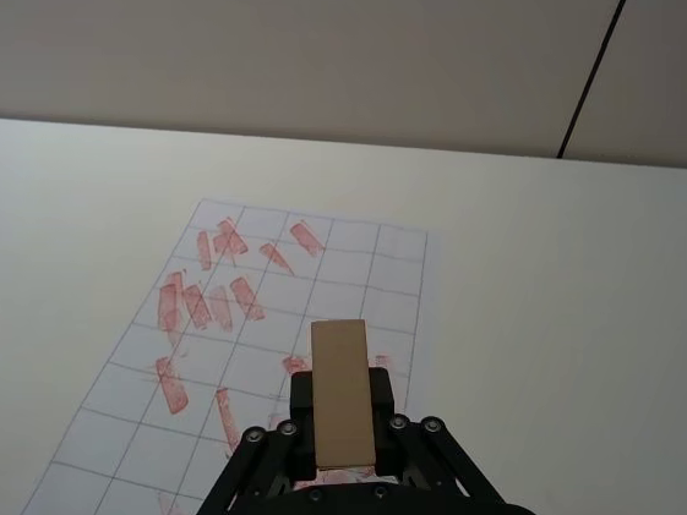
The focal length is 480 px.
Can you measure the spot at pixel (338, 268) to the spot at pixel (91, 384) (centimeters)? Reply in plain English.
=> About 18.7cm, straight-line.
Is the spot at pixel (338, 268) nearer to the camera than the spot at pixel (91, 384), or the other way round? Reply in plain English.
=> The spot at pixel (91, 384).
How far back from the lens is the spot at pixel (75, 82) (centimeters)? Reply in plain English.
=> Looks like 47.9cm.
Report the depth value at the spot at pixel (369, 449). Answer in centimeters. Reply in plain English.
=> Its depth is about 14.2cm.
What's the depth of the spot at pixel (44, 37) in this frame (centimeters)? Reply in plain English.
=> The depth is 45.0cm.
